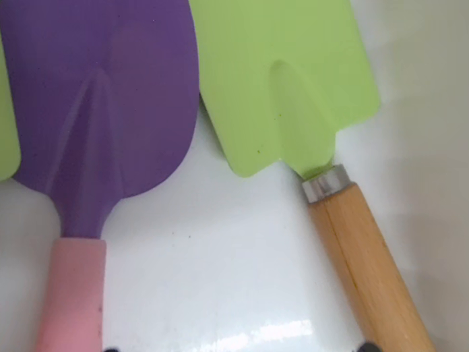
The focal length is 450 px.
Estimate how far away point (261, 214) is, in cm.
17.7
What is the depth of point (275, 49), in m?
0.172
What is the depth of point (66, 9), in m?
0.146
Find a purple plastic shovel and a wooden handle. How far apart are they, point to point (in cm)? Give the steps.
Purple plastic shovel: pixel (93, 9), depth ≈ 14.8 cm
Wooden handle: pixel (367, 271), depth ≈ 16.5 cm
Difference across the image ≈ 12.7 cm
Depth difference = 16.5 - 14.8 = 1.7 cm
Distance = √(difference across the image² + depth difference²) = √(12.7² + 1.7²) = 12.8 cm
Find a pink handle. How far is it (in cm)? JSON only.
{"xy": [71, 332], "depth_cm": 13.6}
